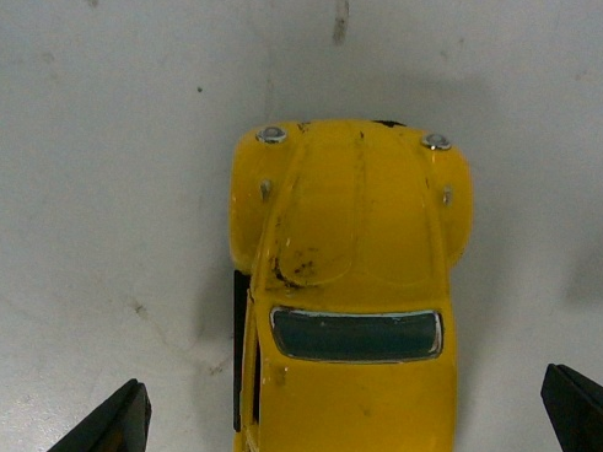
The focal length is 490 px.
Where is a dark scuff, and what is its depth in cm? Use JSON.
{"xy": [292, 269], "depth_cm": 8.2}
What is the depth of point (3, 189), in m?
0.103
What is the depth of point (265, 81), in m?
0.103
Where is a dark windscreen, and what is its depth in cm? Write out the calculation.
Pixel: (354, 335)
Endpoints: (272, 334), (442, 337)
Size in the image = sqrt((442 - 272)^2 + (337 - 334)^2) = 170 px
Physical size ≈ 2.9 cm
Depth = focal length * physical size / size in the image = 490 * 2.9 / 170 = 8.4 cm
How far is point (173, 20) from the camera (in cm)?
10.0
